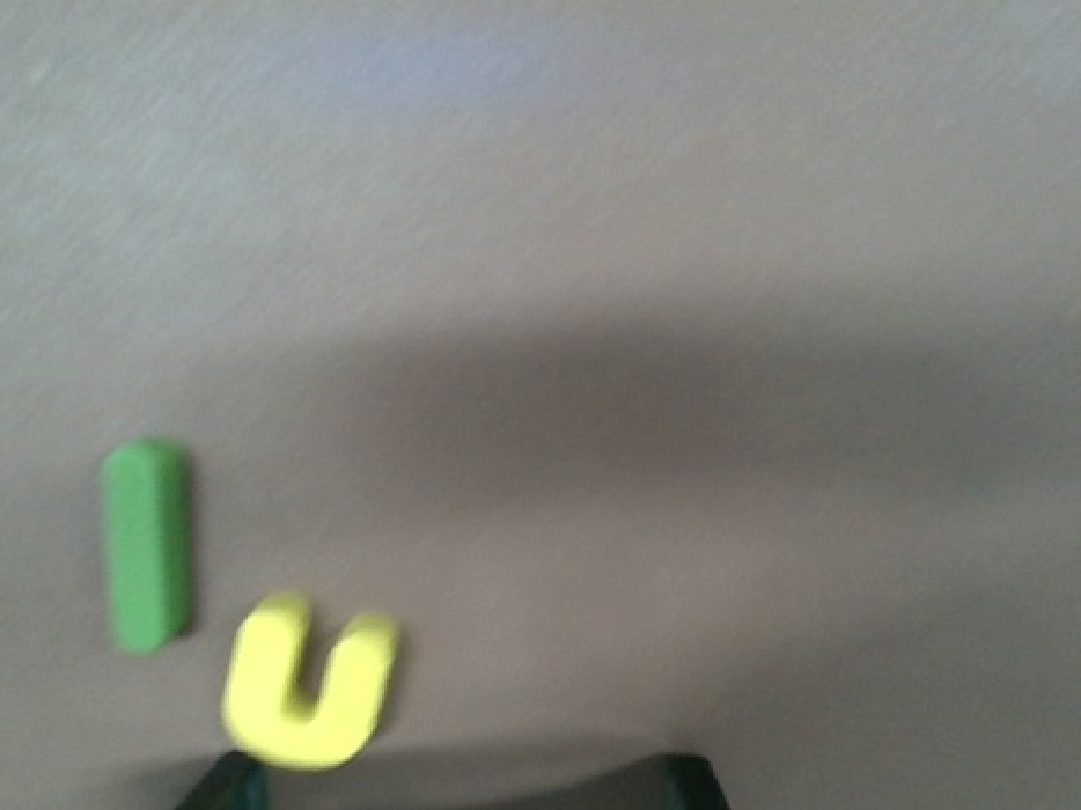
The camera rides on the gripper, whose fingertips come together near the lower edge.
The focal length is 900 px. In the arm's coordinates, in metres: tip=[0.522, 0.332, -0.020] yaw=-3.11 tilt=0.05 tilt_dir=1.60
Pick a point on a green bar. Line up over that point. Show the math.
Green bar: at (146, 477)
Where the gripper would land: (472, 790)
Error right in the image ≈ -0.046 m
Error up in the image ≈ 0.062 m
Image right, in the arm's axes = (cos(yaw), sin(yaw)) = (cos(-3.11), sin(-3.11)) = (-1.000, -0.032)
Image up, in the arm's axes = (-sin(yaw), cos(yaw)) = (0.032, -1.000)
Move = error right * image right + error up * image up = -0.046 * (-1.000, -0.032) + 0.062 * (0.032, -1.000) = (0.048, -0.061) m
Target = tip + move = (0.522, 0.332) + (0.048, -0.061) = (0.570, 0.271) m
Length of the move = sqrt(0.048^2 + (-0.061)^2) = 0.078 m
Lined up before moving (within 0.02 m)? 0.078 >= 0.02, so no
